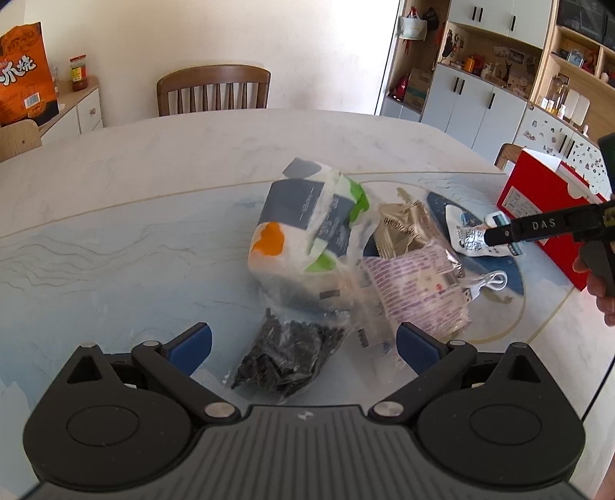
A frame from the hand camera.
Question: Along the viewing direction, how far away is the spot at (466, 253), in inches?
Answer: 10.8 inches

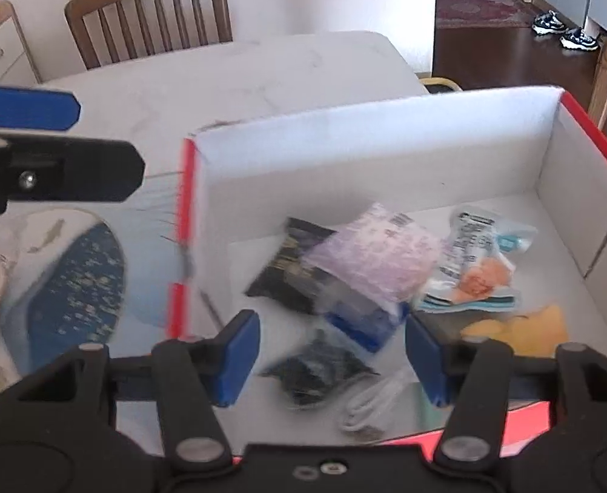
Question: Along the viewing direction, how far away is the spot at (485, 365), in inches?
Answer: 3.3 inches

